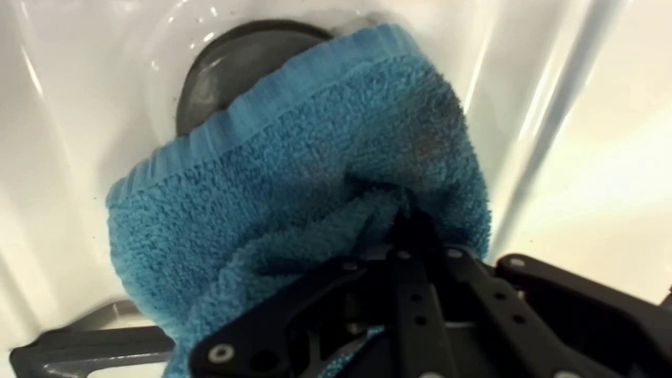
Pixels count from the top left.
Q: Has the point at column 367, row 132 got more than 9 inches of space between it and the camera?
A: no
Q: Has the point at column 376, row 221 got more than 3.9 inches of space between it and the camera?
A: yes
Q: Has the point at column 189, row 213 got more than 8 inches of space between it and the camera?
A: no
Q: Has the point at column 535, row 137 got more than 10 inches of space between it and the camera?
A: no
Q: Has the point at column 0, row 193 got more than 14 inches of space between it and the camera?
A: no
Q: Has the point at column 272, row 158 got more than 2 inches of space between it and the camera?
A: yes
